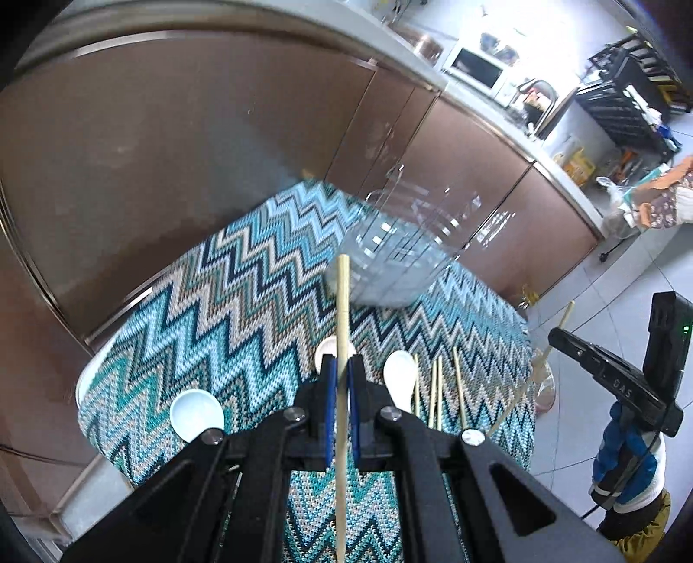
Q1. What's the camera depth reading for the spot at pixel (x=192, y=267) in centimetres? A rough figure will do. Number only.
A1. 28

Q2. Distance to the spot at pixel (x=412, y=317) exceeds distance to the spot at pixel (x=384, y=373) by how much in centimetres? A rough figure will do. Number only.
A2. 9

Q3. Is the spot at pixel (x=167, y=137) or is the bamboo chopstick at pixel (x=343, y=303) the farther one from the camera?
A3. spot at pixel (x=167, y=137)

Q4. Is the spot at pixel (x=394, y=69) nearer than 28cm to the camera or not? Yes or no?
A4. no

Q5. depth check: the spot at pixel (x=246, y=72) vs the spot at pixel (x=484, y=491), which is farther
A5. spot at pixel (x=246, y=72)

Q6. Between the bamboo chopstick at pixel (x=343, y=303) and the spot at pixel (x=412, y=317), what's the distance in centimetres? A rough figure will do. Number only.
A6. 28

